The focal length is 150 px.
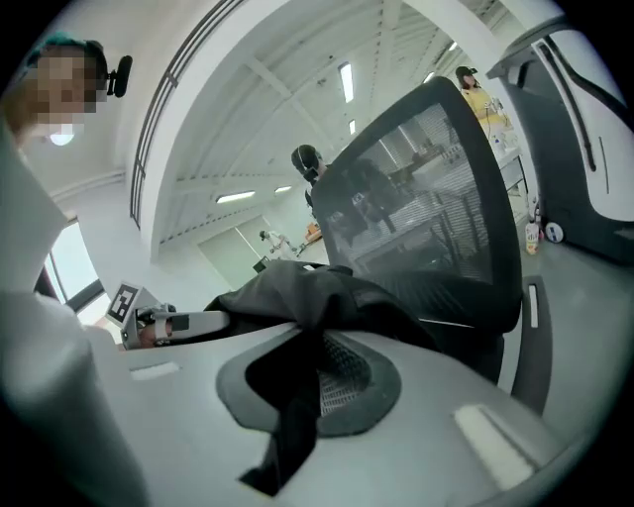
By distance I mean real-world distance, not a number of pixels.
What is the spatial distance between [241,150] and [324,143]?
2.942 meters

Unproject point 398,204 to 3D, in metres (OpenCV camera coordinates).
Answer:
(0.169, -0.091, 0.272)

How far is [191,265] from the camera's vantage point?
3.188 m

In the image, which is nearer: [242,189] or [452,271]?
[452,271]

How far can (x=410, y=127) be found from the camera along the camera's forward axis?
0.641 ft

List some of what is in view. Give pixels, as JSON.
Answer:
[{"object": "bag", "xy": [297, 297]}]

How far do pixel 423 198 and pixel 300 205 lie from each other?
5618 millimetres

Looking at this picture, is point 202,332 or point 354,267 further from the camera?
point 354,267

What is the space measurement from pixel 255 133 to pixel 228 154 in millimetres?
584

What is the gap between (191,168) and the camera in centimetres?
173.6

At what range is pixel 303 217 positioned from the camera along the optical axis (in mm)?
5691

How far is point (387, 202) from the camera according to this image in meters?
0.292

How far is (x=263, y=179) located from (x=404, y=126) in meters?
4.353

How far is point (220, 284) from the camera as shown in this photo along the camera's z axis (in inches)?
143.41

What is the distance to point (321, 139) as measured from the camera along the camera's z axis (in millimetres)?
3797

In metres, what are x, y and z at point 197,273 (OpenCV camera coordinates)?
(-2.977, 0.620, 3.244)

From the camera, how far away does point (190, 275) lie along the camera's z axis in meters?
3.071

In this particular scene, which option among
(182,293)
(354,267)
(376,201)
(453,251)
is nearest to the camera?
(453,251)
